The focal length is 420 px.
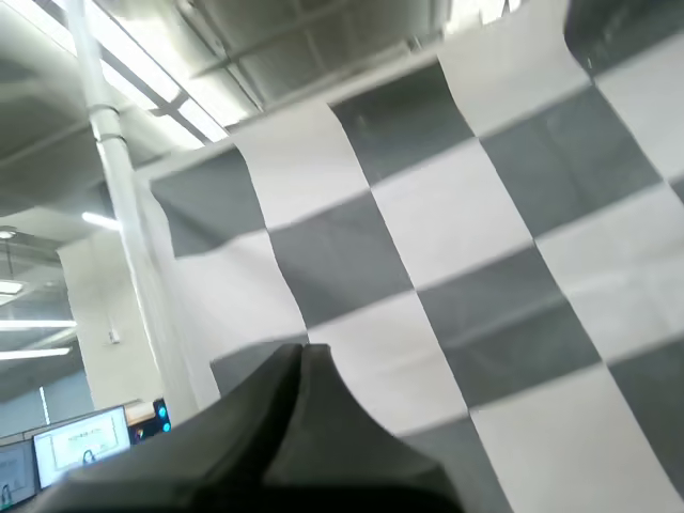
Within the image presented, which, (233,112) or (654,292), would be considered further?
(233,112)

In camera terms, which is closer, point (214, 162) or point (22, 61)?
point (214, 162)

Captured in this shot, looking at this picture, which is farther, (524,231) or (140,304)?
(140,304)

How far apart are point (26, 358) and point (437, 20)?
18.864ft

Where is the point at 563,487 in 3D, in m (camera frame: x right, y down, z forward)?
(0.222, 0.241, 0.426)

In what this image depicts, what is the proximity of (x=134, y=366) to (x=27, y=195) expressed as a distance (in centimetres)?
202.9

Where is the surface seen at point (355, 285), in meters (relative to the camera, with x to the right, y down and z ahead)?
(0.008, 0.039, 0.543)

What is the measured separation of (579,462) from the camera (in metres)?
0.43

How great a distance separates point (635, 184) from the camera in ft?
1.56

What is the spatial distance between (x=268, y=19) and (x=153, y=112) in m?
1.06

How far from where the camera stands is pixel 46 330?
479.7cm

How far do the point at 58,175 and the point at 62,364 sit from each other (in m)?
2.71

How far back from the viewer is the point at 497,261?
50.4 centimetres

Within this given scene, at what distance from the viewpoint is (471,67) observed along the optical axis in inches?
22.49

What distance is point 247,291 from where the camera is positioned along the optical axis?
0.58 metres

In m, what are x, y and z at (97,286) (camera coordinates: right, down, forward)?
(-2.882, 0.359, 4.723)

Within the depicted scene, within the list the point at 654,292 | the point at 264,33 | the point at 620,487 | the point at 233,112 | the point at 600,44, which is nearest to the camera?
the point at 620,487

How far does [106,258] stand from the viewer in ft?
15.59

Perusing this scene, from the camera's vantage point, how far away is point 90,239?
486.4 centimetres

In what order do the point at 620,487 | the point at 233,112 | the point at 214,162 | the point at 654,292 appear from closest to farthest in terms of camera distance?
the point at 620,487 < the point at 654,292 < the point at 214,162 < the point at 233,112

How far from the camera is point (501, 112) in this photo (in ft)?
1.78

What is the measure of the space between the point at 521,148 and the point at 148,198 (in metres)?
0.56

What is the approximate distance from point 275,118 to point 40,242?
16.674ft
